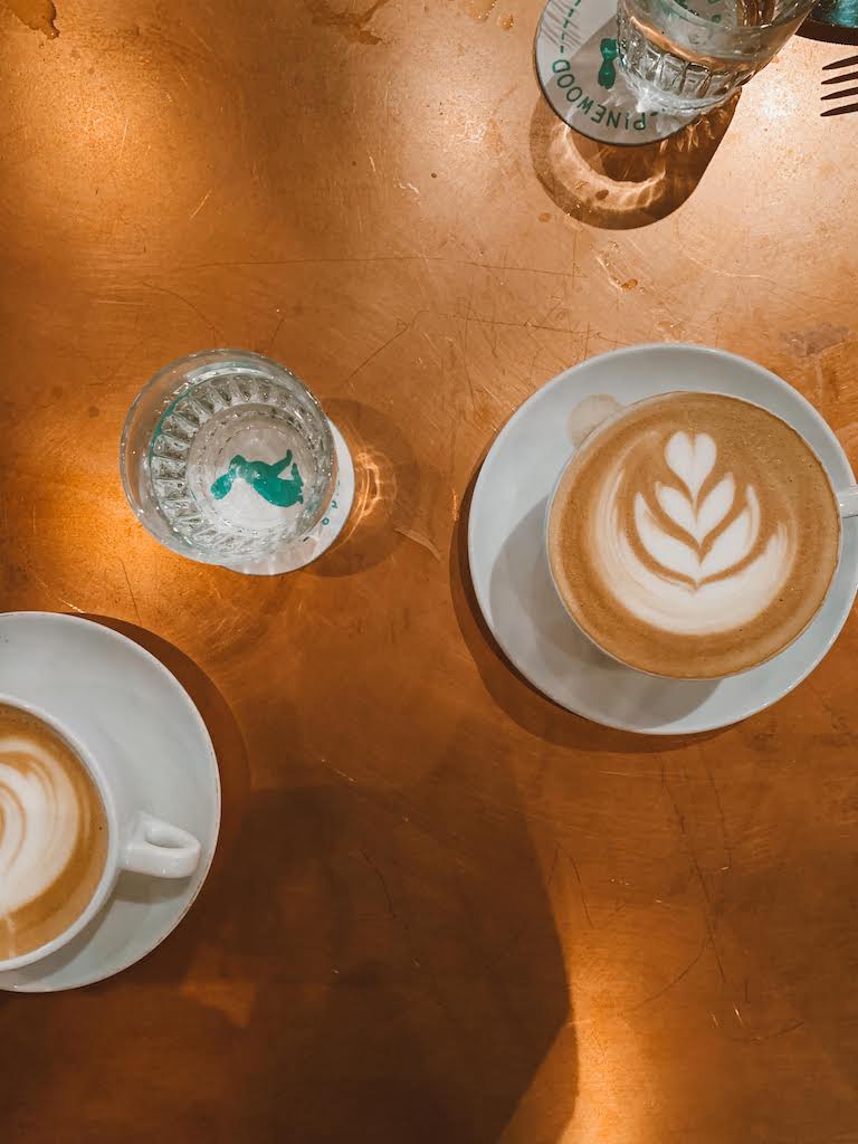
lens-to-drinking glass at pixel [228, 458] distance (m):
0.441
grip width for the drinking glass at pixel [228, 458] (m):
0.081
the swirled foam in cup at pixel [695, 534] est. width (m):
0.097
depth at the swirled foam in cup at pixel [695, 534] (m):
0.383
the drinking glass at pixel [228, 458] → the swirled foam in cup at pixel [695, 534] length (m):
0.179
